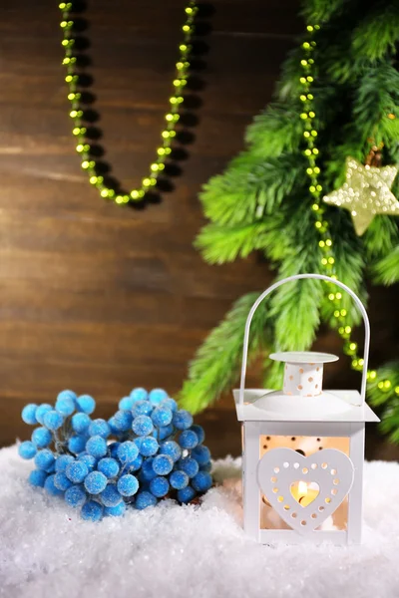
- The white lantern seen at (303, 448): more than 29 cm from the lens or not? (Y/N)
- Y.
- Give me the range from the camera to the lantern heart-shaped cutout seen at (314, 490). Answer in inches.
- 25.9 in.
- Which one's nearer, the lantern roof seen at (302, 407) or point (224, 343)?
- The lantern roof seen at (302, 407).
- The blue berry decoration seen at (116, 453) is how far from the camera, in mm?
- 662 mm.
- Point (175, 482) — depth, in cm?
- 66.2 cm.
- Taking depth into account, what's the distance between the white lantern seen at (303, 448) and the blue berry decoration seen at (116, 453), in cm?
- 13.4 cm.
